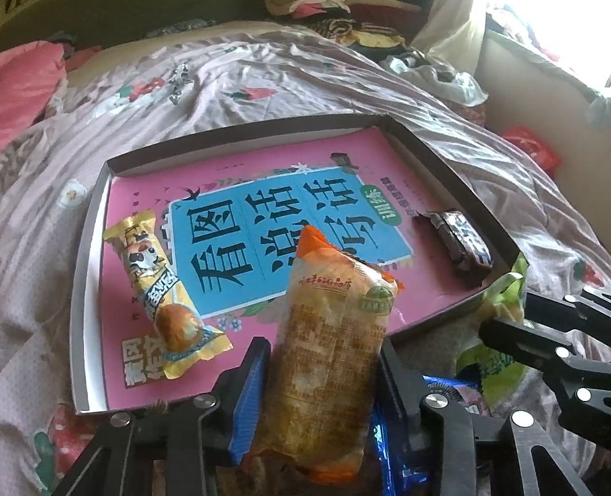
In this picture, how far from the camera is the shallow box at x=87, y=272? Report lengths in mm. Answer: 160 mm.
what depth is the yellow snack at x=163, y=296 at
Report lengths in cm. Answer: 14.4 cm.
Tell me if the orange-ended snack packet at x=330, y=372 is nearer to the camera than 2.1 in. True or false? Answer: False.
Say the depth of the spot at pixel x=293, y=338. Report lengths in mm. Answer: 105 mm.
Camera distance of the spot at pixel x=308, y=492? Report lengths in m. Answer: 0.110 m.
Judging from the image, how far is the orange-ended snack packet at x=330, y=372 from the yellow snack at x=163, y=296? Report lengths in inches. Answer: 3.9 in.
